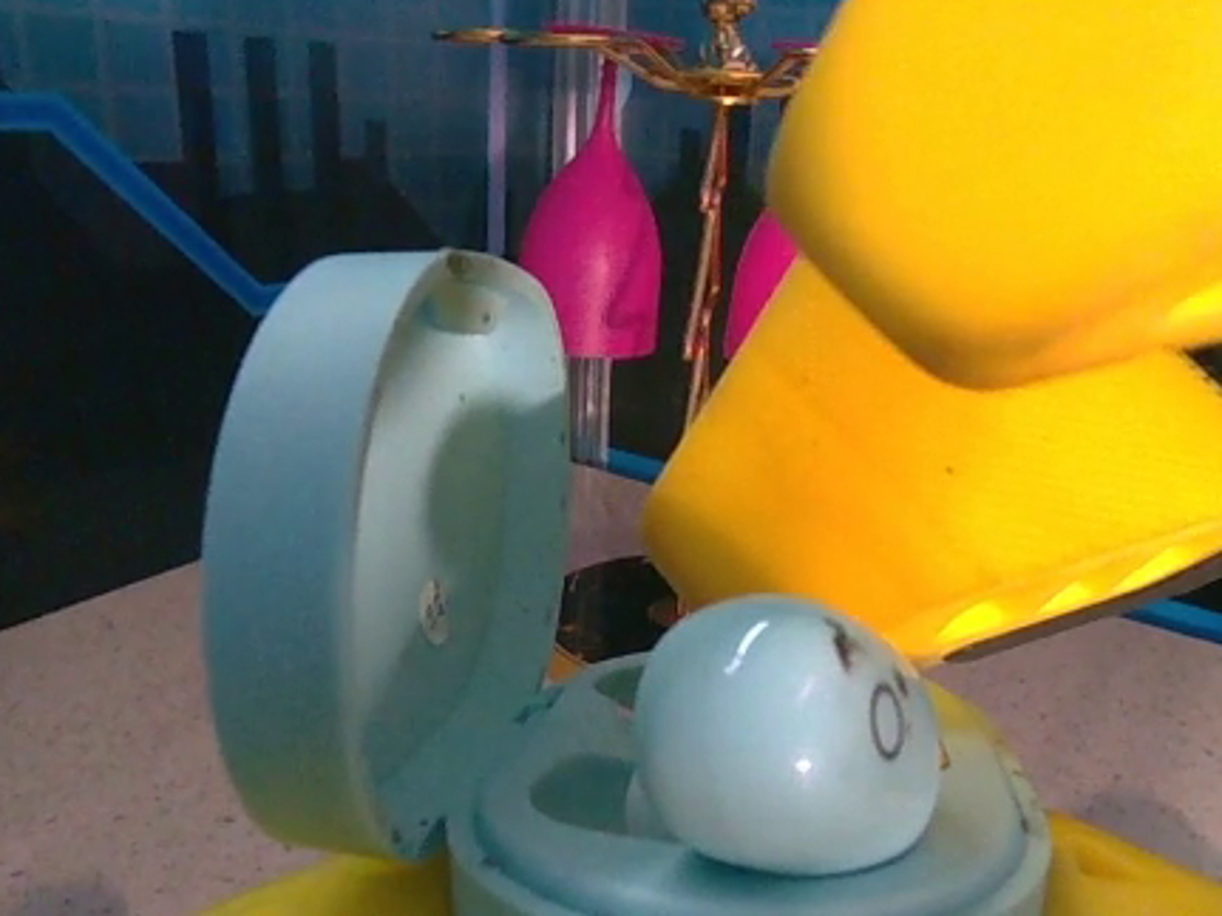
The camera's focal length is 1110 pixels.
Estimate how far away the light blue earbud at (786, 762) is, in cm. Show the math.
True span ≈ 1.5 cm
Endpoints: (780, 871), (795, 599)
Apparent span = √((795 − 780)² + (871 − 599)²) = 272 px
Distance from the camera = focal length × true span / apparent span = 1110 × 1.5 / 272 = 6.1 cm
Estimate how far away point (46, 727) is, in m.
0.48
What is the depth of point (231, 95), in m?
0.61
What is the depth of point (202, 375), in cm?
63.5
